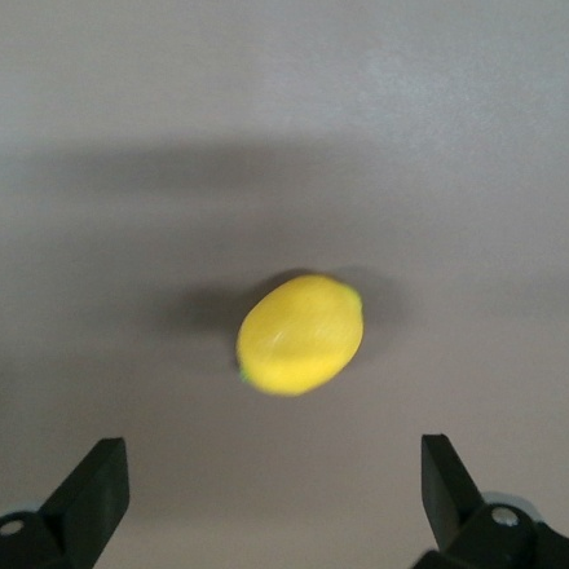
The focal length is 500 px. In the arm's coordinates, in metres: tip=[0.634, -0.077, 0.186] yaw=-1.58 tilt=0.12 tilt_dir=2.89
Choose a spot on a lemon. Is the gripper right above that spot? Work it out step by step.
Lemon: pixel (300, 335)
Going straight down, the gripper lands at: (293, 312)
Offset right in the picture ~ 0.004 m
Offset up in the picture ~ -0.012 m
Picture right, in the arm's axes = (cos(yaw), sin(yaw)) = (cos(-1.58), sin(-1.58)) = (-0.009, -1.000)
Picture up, in the arm's axes = (-sin(yaw), cos(yaw)) = (1.000, -0.009)
Move = offset right * picture right + offset up * picture up = 0.004 * (-0.009, -1.000) + (-0.012) * (1.000, -0.009) = (-0.012, -0.004) m
New position = tip + move = (0.634, -0.077) + (-0.012, -0.004) = (0.622, -0.081) m
Length of the move = sqrt((-0.012)**2 + (-0.004)**2) = 0.013 m
Lined up (within 0.02 m)? 0.013 < 0.02, so yes
